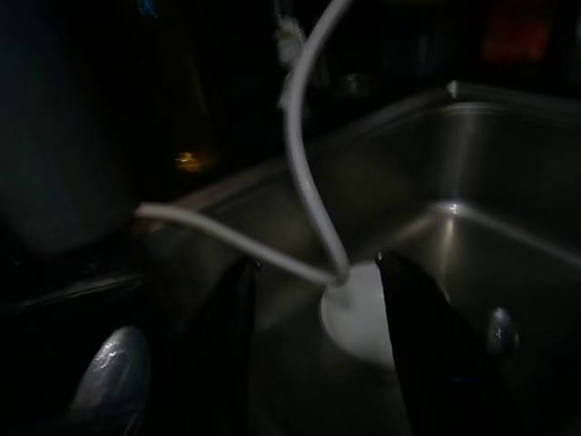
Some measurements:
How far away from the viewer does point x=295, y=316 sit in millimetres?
~470 mm

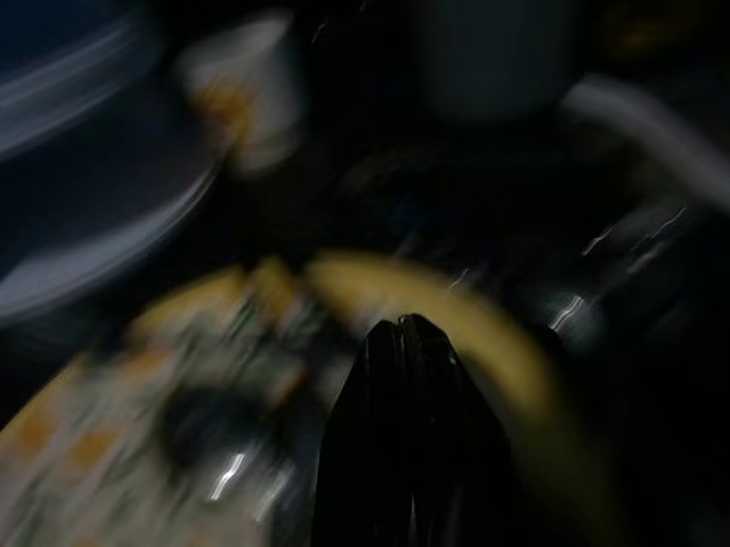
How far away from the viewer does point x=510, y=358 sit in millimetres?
~153 mm

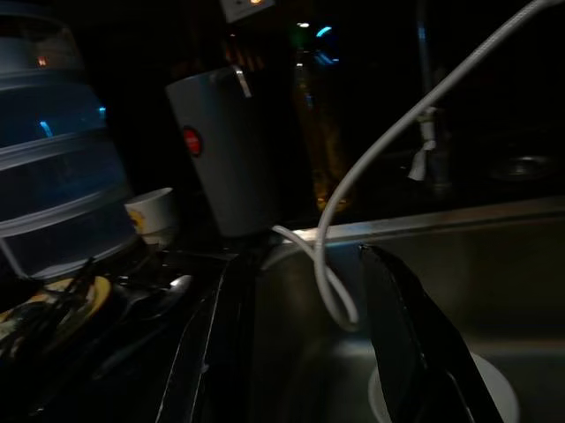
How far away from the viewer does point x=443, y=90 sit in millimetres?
~358 mm

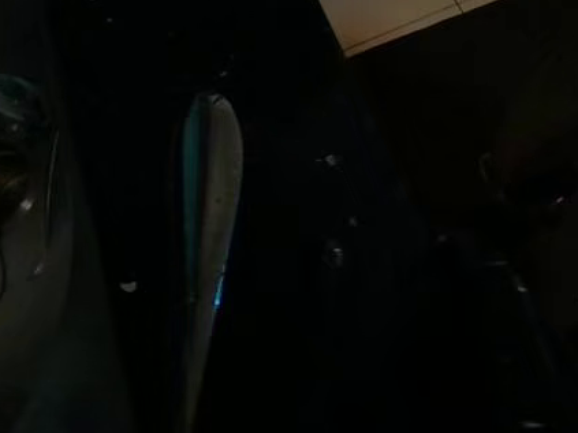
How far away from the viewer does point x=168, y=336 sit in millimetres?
~91 mm

